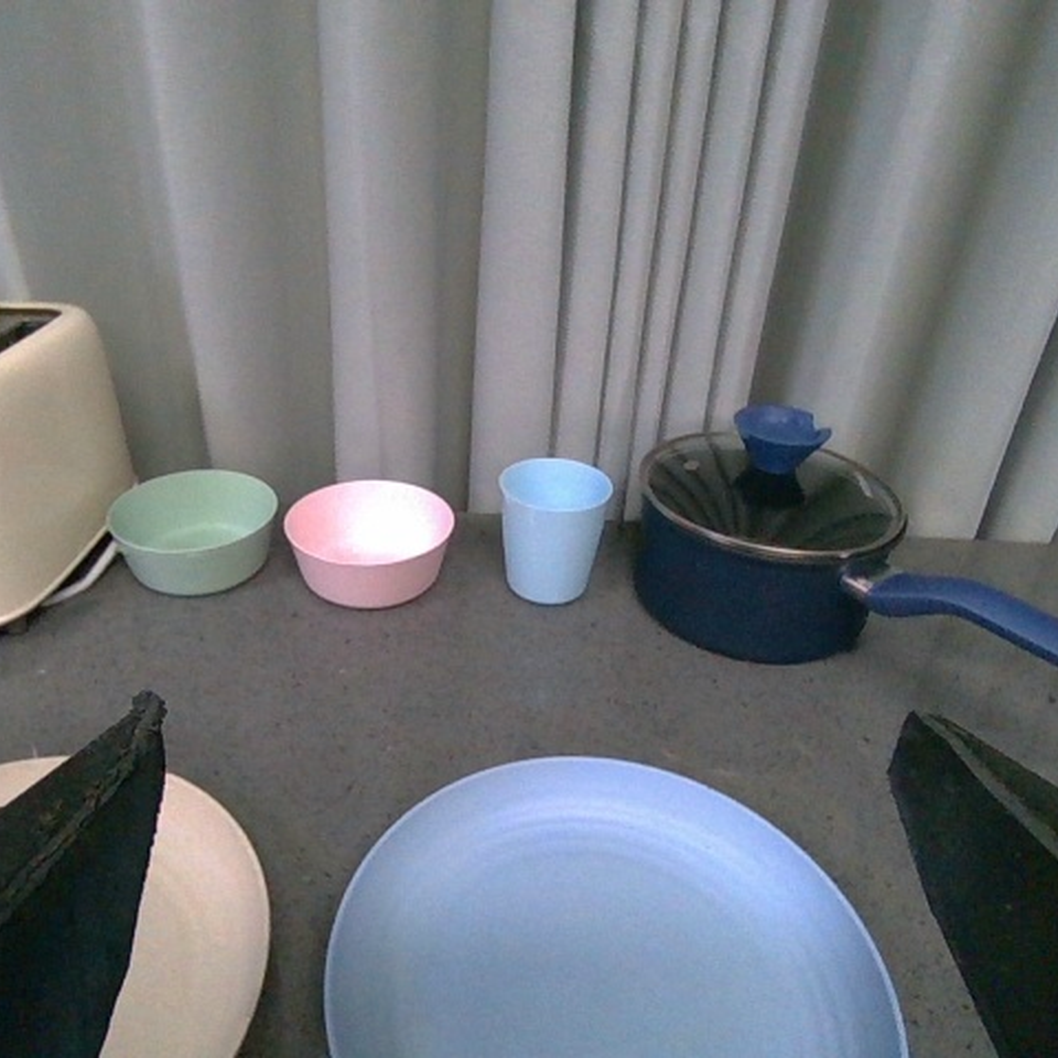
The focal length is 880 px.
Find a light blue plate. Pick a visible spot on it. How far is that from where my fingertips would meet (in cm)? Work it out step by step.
Where the fingertips would meet: pixel (519, 736), depth ≈ 10.0 cm
Light blue plate: pixel (602, 918), depth ≈ 38.8 cm
Ahead = object depth − fingertip depth = 38.8 − 10.0 = 28.8 cm
Right of the fingertips ≈ 6.0 cm
Down from the fingertips ≈ 14.6 cm
Total distance = √(ahead² + right² + down²) = √(28.8² + 6.0² + 14.6²) = 32.8 cm
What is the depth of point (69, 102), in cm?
59.6
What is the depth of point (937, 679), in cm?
54.2
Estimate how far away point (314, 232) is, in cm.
63.0
